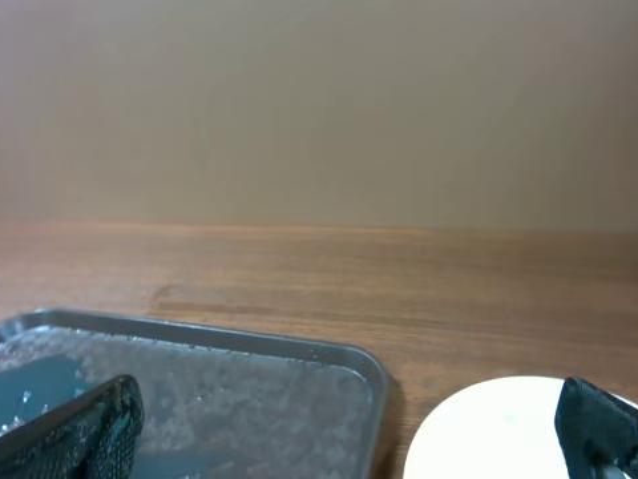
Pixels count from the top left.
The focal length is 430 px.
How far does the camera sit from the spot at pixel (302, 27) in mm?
The camera is 529 millimetres from the spot at pixel (302, 27).

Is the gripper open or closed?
Open

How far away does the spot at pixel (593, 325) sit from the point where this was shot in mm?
385 millimetres.

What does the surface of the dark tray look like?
It is grey and mottled, with lighter specks and patches.

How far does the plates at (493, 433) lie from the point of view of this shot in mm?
About 279 millimetres from the camera.

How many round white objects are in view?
One

